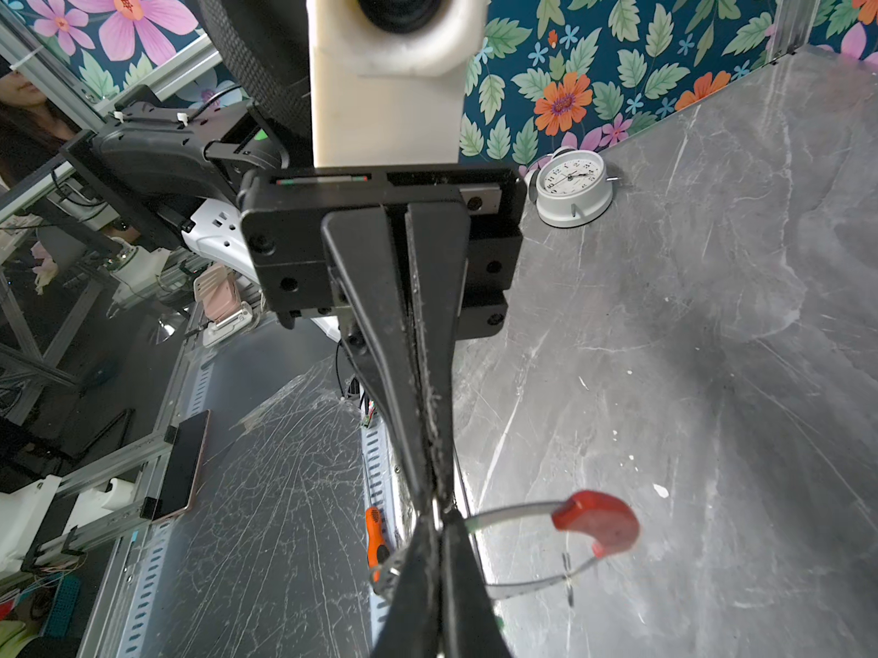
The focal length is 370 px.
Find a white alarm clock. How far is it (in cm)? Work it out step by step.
Position in the image: (575, 190)
Opposite edges: (573, 150), (575, 226)
Size in pixels = √((575 − 573)² + (226 − 150)²) = 76 px
True size ≈ 12.3 cm
Distance from the camera = focal length × true size / size in pixels = 370 × 12.3 / 76 = 59.9 cm
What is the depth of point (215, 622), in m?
0.454
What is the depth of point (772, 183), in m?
0.482
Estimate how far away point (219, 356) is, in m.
0.763
